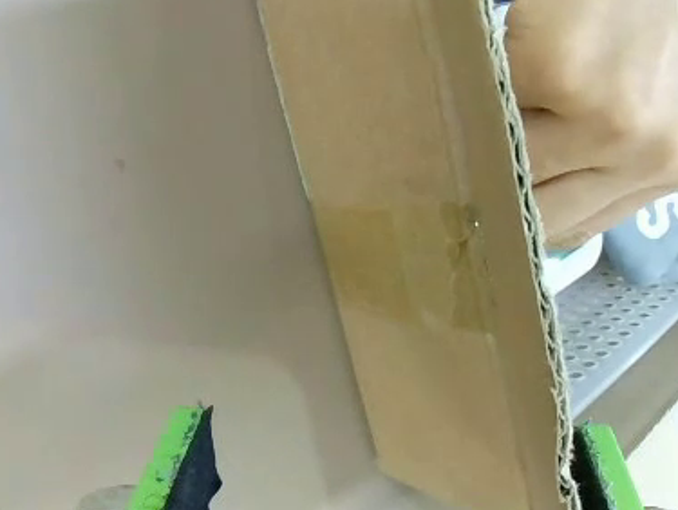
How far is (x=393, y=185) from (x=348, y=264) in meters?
0.062

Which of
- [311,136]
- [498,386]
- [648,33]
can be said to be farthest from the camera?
[311,136]

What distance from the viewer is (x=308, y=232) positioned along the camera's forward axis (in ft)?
0.975

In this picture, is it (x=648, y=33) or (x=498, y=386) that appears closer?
(x=648, y=33)

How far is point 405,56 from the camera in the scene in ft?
0.647

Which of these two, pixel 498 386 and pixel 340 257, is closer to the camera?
pixel 498 386

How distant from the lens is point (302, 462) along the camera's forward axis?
303mm

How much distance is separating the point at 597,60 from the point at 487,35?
47 mm

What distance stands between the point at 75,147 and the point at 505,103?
0.165 m

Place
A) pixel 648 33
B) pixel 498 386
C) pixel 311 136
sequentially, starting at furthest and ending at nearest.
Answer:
pixel 311 136 → pixel 498 386 → pixel 648 33

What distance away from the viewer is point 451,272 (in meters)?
0.215

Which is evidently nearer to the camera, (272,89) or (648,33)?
(648,33)

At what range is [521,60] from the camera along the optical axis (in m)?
0.176

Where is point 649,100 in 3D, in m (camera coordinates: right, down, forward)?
(0.089, -0.045, 0.171)

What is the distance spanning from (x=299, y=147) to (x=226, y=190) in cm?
3.7

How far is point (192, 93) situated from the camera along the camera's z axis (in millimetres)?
261

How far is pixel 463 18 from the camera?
153mm

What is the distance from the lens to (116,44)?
0.240 meters

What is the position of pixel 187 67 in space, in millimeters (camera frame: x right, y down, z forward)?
(-63, -77, 258)

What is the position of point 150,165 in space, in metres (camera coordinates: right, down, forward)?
(-0.075, -0.036, 0.253)

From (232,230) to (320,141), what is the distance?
0.175 feet

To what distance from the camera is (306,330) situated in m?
0.300

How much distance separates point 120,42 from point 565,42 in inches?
6.57
